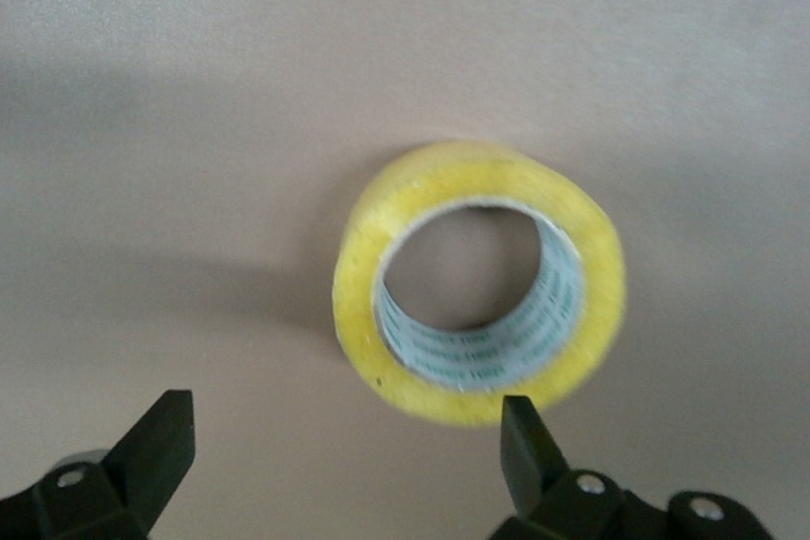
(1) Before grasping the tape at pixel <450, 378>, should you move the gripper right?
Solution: Yes.
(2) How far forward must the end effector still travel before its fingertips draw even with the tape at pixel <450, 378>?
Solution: 0.051 meters along the approach axis.
